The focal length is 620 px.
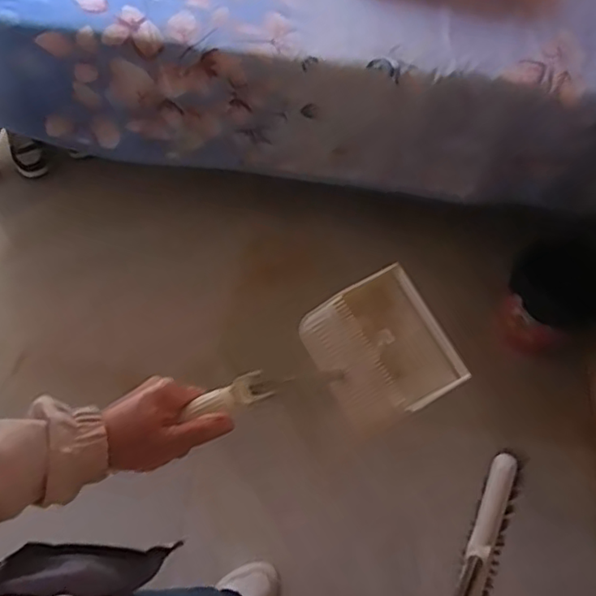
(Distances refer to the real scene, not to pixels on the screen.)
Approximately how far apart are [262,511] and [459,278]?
80.7 centimetres

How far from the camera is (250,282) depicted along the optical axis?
5.925ft

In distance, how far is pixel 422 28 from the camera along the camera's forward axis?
146.4cm

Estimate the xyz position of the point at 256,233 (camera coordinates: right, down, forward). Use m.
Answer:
(-0.123, -0.193, 1.831)

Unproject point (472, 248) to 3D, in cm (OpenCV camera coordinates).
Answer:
(47.0, -13.5, 167.9)

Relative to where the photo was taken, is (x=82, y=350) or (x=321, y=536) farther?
(x=82, y=350)

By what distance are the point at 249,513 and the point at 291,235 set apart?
0.785 m

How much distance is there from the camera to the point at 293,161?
162.2 centimetres

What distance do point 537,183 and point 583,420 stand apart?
2.079 ft

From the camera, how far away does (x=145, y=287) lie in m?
1.835

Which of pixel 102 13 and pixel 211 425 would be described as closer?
pixel 211 425

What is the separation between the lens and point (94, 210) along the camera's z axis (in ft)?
6.075

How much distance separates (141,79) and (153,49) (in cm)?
7.8

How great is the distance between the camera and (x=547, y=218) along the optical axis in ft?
5.217

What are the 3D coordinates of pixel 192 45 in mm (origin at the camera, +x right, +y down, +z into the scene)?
(-240, -572, 1373)

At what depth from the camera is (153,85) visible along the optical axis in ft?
4.676

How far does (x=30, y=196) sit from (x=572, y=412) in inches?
65.47

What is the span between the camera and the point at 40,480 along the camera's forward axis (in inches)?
19.25

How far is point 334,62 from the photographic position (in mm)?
1375

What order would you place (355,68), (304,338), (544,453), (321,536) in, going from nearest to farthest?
(304,338)
(355,68)
(321,536)
(544,453)

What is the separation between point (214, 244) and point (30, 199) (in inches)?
22.75

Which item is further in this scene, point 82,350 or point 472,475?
point 82,350

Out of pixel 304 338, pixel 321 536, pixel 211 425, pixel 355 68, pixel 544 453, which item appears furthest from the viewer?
pixel 544 453
